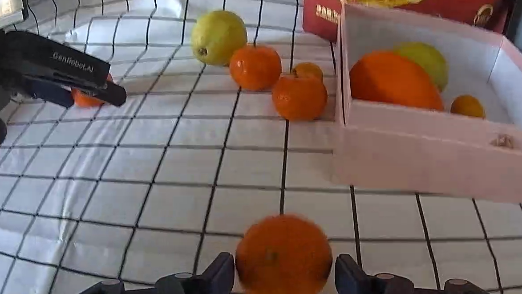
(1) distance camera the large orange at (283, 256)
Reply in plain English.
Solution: 11.9 cm, roughly.
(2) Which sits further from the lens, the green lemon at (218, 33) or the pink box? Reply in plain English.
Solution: The farther one is the green lemon.
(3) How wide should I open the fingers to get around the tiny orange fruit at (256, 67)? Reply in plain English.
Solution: The tiny orange fruit at (256, 67): about 4.8 cm.
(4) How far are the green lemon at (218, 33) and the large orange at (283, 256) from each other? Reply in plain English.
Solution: ~25.5 cm
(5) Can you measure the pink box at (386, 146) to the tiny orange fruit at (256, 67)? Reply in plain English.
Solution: Just about 14.5 cm.
